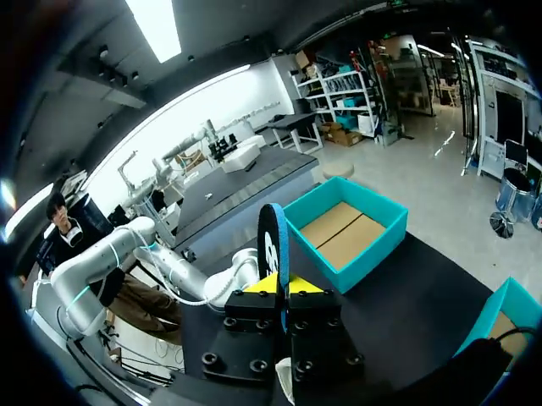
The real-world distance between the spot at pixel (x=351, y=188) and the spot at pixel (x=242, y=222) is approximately 0.8 m.
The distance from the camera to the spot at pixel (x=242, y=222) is 1.3 m.
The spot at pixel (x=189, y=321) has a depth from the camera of 0.6 m.
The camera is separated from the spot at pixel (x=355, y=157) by 2.7 m.
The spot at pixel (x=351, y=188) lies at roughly 0.7 m from the camera.
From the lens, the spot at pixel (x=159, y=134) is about 3.4 m away.
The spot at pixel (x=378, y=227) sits 0.6 m from the camera.
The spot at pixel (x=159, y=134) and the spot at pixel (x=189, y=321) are 4.5 m apart.
